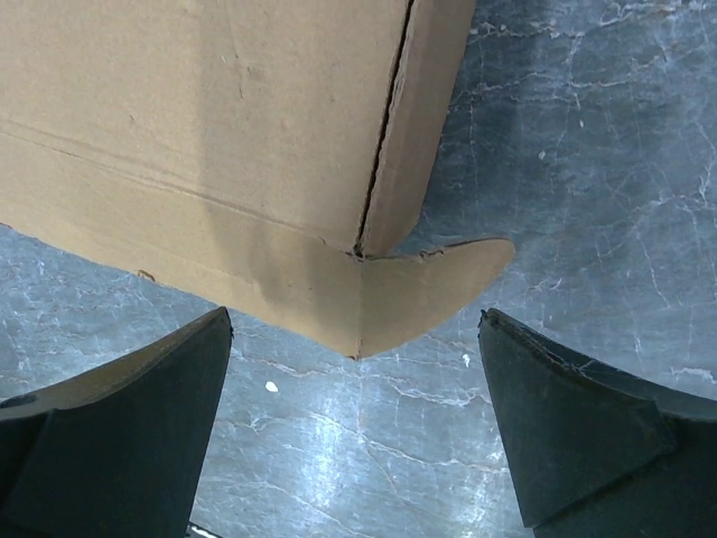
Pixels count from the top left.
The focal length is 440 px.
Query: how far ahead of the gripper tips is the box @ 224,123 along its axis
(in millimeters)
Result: Roughly 28 mm
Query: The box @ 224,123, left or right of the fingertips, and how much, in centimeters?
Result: Left by 3.6 cm
